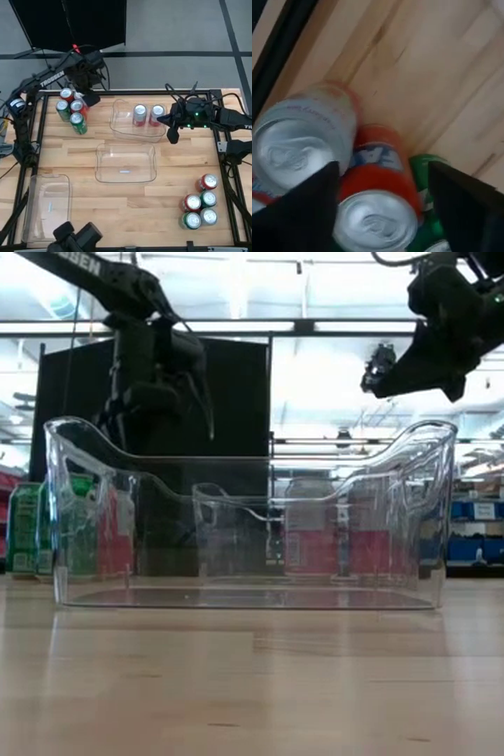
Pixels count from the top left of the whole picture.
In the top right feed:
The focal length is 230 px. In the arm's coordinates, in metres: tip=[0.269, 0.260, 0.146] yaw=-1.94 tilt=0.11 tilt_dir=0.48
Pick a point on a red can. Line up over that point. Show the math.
Red can: pixel (373, 198)
Where the gripper would land: (382, 113)
Offset right in the image ≈ -0.004 m
Offset up in the image ≈ -0.031 m
Image right, in the arm's axes = (cos(yaw), sin(yaw)) = (cos(-1.94), sin(-1.94)) = (-0.361, -0.933)
Image up, in the arm's axes = (-sin(yaw), cos(yaw)) = (0.933, -0.361)
Move = offset right × image right + offset up × image up = -0.004 × (-0.361, -0.933) + (-0.031) × (0.933, -0.361) = (-0.027, 0.015) m
Target = tip + move = (0.269, 0.260) + (-0.027, 0.015) = (0.242, 0.275) m
Length of the move = √((-0.027)² + 0.015²) = 0.031 m
Lined up before moving (within 0.02 m)? 0.031 ≥ 0.02, so no
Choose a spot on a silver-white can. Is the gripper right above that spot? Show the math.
Silver-white can: pixel (301, 137)
Where the gripper would land: (382, 113)
Offset right in the image ≈ -0.045 m
Offset up in the image ≈ 0.009 m (as if seen from straight overhead; perspective puts the point's pixel below the landing spot)
Image right, in the arm's axes = (cos(yaw), sin(yaw)) = (cos(-1.94), sin(-1.94)) = (-0.361, -0.933)
Image up, in the arm's axes = (-sin(yaw), cos(yaw)) = (0.933, -0.361)
Move = offset right × image right + offset up × image up = -0.045 × (-0.361, -0.933) + 0.009 × (0.933, -0.361) = (0.025, 0.039) m
Target = tip + move = (0.269, 0.260) + (0.025, 0.039) = (0.294, 0.299) m
Length of the move = √(0.025² + 0.039²) = 0.046 m
Lined up (within 0.02 m)? 0.046 ≥ 0.02, so no
